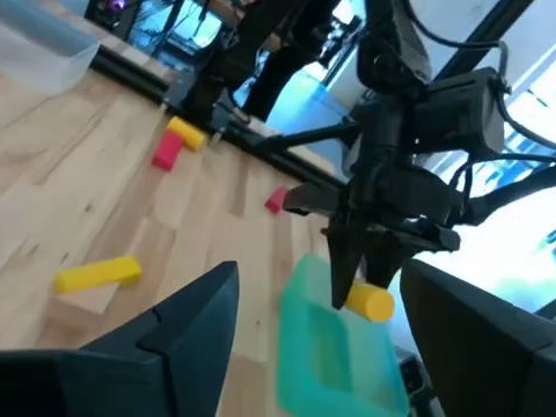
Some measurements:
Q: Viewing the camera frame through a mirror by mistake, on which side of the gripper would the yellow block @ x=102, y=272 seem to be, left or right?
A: right
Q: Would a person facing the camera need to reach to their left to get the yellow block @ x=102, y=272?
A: no
